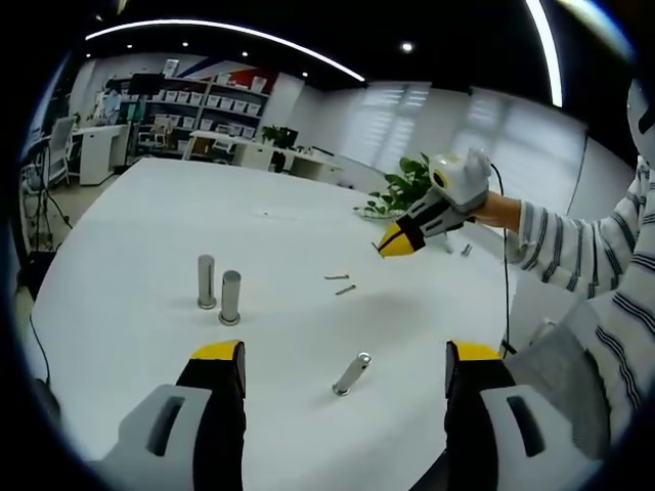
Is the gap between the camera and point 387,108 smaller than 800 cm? Yes.
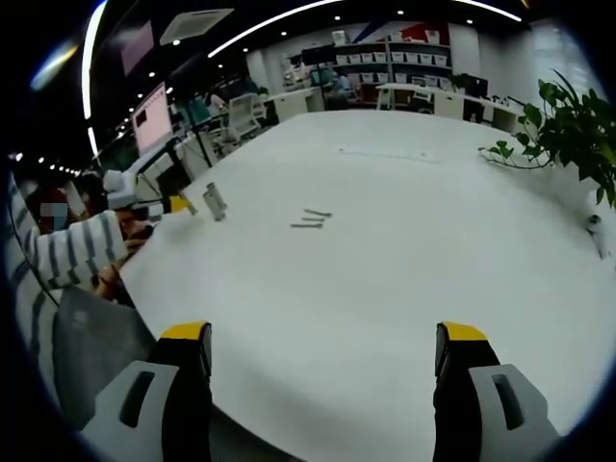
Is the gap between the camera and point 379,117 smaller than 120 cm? Yes.
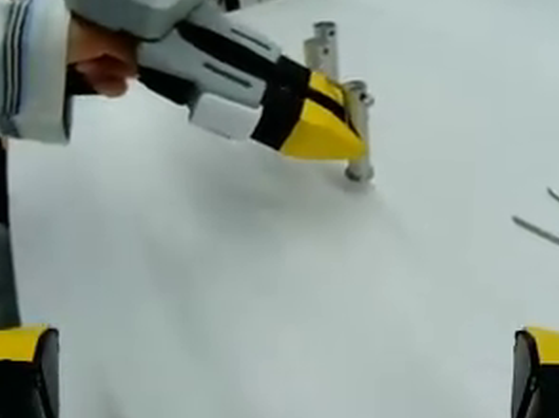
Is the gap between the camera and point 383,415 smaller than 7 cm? No.
